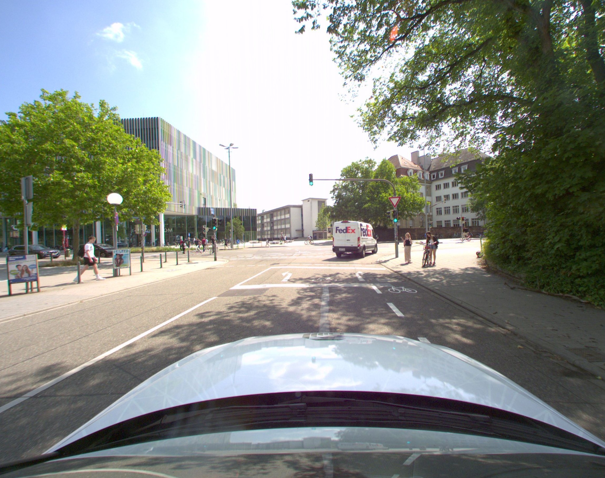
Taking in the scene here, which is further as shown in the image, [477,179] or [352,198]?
[352,198]

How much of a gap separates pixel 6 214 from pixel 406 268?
84.7ft

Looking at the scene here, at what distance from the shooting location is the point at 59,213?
16.5 m

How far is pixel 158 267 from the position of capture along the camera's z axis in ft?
52.2

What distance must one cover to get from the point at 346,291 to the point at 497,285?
408 cm

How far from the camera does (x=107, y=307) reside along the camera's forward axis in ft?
21.9

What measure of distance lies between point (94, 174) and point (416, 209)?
4222 cm

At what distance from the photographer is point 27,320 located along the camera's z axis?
601 centimetres

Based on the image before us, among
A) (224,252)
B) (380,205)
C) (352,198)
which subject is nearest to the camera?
(224,252)

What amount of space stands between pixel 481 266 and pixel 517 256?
2.36m

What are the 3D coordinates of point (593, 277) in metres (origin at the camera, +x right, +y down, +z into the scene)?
(5.67, 0.75, 4.56)

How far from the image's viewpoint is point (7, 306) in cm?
728

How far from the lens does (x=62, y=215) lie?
17052 millimetres

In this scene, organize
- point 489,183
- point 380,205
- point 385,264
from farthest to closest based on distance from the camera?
1. point 380,205
2. point 385,264
3. point 489,183

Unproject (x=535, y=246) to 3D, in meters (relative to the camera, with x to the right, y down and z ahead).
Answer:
(5.79, 0.18, 5.92)

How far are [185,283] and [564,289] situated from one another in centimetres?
1143

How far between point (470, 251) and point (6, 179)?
29159mm

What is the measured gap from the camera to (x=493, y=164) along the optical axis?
7616 mm

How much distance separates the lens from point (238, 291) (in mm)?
7583

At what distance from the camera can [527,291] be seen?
575cm

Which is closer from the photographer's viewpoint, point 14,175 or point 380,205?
point 14,175

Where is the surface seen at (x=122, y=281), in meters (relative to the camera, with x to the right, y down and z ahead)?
(-7.36, 1.73, 11.05)
